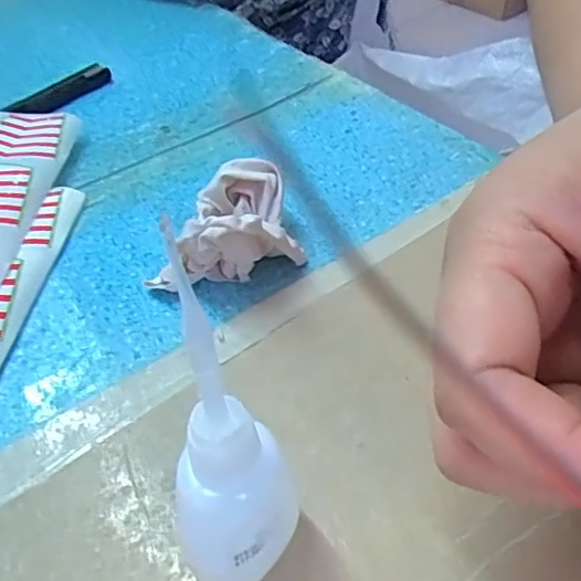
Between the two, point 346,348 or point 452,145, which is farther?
point 452,145

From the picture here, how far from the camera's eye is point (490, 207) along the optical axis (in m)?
0.134

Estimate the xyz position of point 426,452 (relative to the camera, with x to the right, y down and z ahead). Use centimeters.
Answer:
(4.4, 5.2, 19.8)

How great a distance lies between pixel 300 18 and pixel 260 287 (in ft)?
1.657

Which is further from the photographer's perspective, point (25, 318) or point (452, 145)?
point (452, 145)

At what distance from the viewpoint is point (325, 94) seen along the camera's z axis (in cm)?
36.8

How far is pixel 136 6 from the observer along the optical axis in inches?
19.28

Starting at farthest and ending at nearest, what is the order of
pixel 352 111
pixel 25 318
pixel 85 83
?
pixel 85 83, pixel 352 111, pixel 25 318

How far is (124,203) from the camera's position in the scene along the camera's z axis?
304mm

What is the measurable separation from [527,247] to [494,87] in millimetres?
550

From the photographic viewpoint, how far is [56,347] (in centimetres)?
24.1

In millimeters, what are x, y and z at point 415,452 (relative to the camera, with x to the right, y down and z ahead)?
(40, 52, 198)

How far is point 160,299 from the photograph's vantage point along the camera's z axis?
0.256m

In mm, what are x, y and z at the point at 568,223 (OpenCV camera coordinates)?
(59, -14, 130)

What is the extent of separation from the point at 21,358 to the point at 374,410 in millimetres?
136

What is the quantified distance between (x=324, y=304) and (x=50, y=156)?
169 millimetres

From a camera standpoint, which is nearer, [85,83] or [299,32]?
[85,83]

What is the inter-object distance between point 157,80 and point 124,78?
22 millimetres

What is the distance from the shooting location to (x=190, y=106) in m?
0.365

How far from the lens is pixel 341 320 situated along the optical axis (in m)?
0.241

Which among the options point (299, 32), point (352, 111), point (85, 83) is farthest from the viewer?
point (299, 32)

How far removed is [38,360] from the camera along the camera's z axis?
238mm

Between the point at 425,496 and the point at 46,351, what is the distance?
151mm
